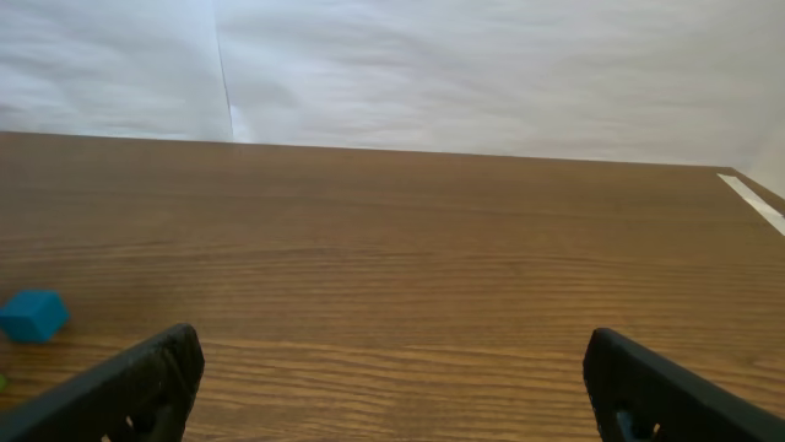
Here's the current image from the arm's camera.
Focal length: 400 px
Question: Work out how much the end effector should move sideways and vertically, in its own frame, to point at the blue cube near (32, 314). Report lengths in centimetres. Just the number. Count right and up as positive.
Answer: -26, -12

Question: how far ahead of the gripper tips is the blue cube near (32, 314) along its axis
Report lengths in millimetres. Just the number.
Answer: 145

